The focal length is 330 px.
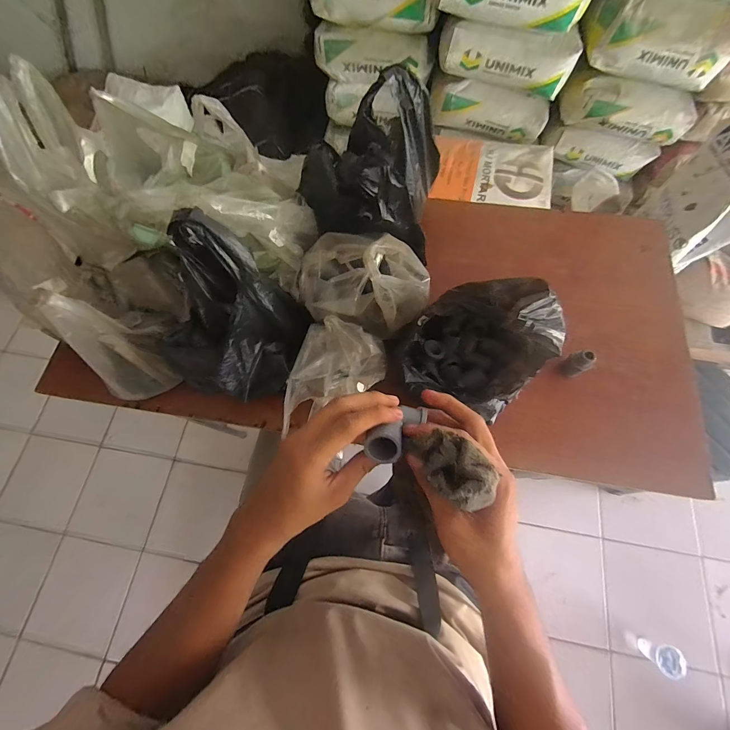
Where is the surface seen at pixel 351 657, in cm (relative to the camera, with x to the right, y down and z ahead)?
(-1.2, 25.2, 28.2)

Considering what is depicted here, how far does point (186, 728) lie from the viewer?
22.0cm

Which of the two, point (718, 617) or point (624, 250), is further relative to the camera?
point (718, 617)

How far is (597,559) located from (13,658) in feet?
6.06

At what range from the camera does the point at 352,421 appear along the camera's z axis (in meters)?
0.25

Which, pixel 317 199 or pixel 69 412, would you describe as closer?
pixel 317 199

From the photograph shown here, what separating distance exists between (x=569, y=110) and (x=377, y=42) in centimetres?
59.2

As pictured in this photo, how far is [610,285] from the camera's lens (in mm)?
543

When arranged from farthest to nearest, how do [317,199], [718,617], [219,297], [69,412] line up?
[69,412] → [718,617] → [317,199] → [219,297]

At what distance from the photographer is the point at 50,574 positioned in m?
1.09

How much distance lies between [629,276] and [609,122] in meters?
0.72

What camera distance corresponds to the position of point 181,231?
340 millimetres

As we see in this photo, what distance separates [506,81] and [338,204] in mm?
847

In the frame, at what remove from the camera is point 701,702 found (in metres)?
0.87

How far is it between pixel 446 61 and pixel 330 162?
0.73 metres

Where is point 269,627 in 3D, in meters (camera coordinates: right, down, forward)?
(-0.098, 0.267, 0.333)

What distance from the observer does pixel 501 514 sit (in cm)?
24.4

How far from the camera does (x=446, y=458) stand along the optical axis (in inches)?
9.35

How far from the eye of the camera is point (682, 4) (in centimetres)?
74.8

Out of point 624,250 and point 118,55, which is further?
point 118,55

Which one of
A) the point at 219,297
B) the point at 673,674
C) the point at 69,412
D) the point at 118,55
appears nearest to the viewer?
the point at 219,297

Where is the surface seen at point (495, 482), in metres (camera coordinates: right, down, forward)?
(0.093, 0.084, 0.233)

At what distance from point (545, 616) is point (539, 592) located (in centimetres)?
6.3
